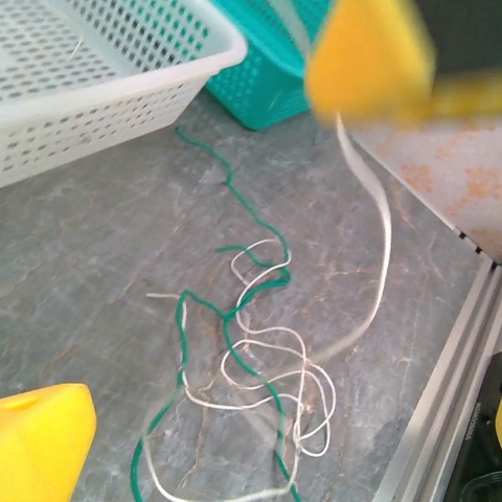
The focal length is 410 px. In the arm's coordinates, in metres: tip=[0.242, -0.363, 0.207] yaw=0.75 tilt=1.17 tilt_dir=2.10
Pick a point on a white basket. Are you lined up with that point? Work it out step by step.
White basket: at (66, 78)
Where the gripper would land, going straight down: below the picture
Error right in the picture ≈ -0.142 m
Error up in the picture ≈ 0.327 m
Picture right, in the arm's axes = (cos(yaw), sin(yaw)) = (cos(0.75), sin(0.75)) = (0.732, 0.682)
Picture up, in the arm's axes = (-sin(yaw), cos(yaw)) = (-0.682, 0.732)
Move = error right × picture right + error up × picture up = -0.142 × (0.732, 0.682) + 0.327 × (-0.682, 0.732) = (-0.327, 0.143) m
Target = tip + move = (0.242, -0.363) + (-0.327, 0.143) = (-0.085, -0.220) m
Distance to move = √((-0.327)² + 0.143²) = 0.357 m
Lined up (within 0.02 m)? 0.357 ≥ 0.02, so no
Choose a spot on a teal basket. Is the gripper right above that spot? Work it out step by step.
Teal basket: at (260, 89)
Where the gripper would land, going straight down: below the picture
Error right in the picture ≈ 0.027 m
Error up in the picture ≈ 0.349 m
Picture right, in the arm's axes = (cos(yaw), sin(yaw)) = (cos(0.75), sin(0.75)) = (0.732, 0.682)
Picture up, in the arm's axes = (-sin(yaw), cos(yaw)) = (-0.682, 0.732)
Move = error right × picture right + error up × picture up = 0.027 × (0.732, 0.682) + 0.349 × (-0.682, 0.732) = (-0.218, 0.274) m
Target = tip + move = (0.242, -0.363) + (-0.218, 0.274) = (0.024, -0.089) m
Distance to move = √((-0.218)² + 0.274²) = 0.350 m
Lined up (within 0.02 m)? 0.350 ≥ 0.02, so no
